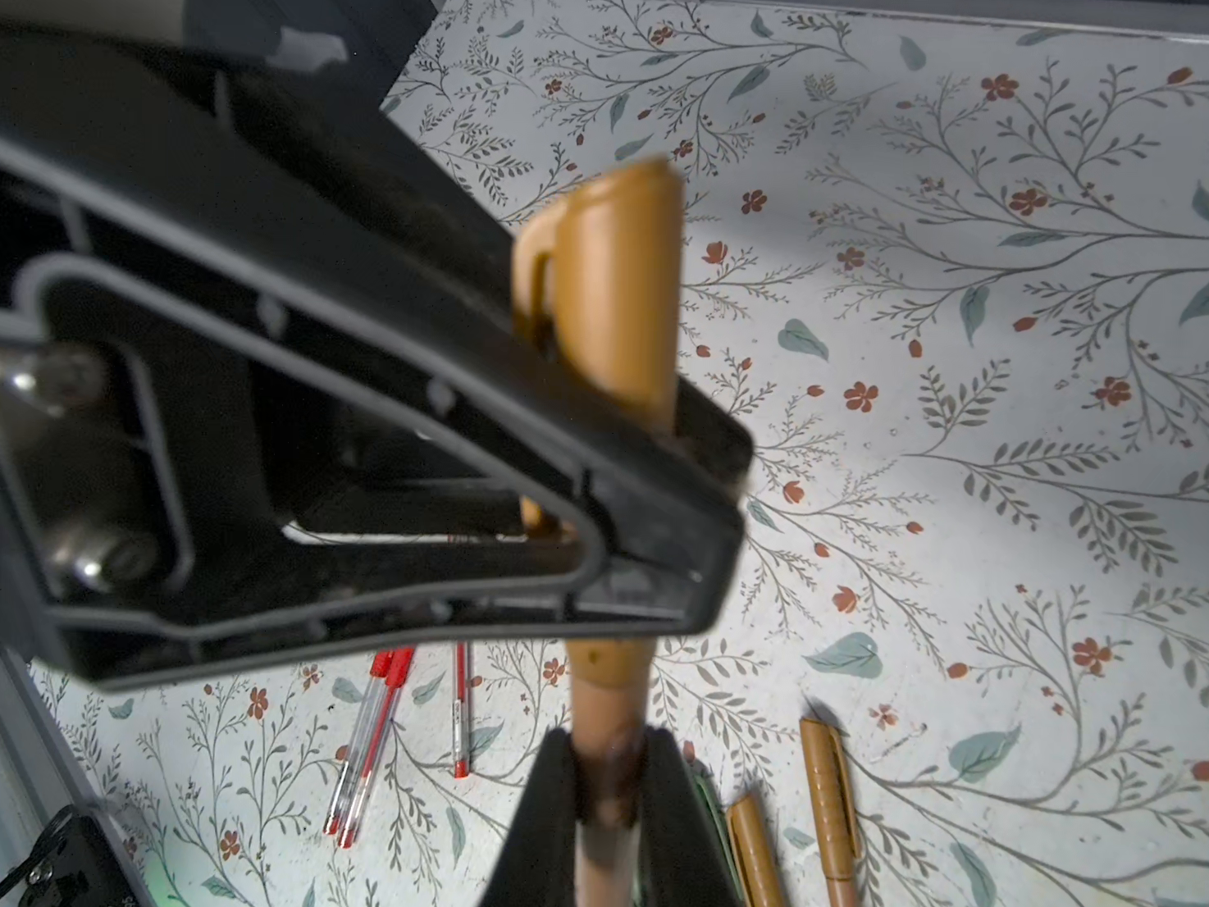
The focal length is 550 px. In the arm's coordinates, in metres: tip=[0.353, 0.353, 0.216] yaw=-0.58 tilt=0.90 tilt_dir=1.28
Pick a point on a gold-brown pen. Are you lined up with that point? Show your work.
Gold-brown pen: pixel (818, 736)
Going straight down, the gripper lands at: (619, 764)
Offset right in the image ~ 0.028 m
Offset up in the image ~ -0.007 m, ignoring height (the point only appears above the landing spot because of the viewpoint)
Image right, in the arm's axes = (cos(yaw), sin(yaw)) = (cos(-0.58), sin(-0.58)) = (0.836, -0.548)
Image up, in the arm's axes = (-sin(yaw), cos(yaw)) = (0.548, 0.836)
Move = offset right * image right + offset up * image up = 0.028 * (0.836, -0.548) + (-0.007) * (0.548, 0.836) = (0.020, -0.021) m
Target = tip + move = (0.353, 0.353) + (0.020, -0.021) = (0.373, 0.332) m
Distance to move = sqrt(0.020**2 + (-0.021)**2) = 0.029 m
Lined up (within 0.02 m)? 0.029 >= 0.02, so no
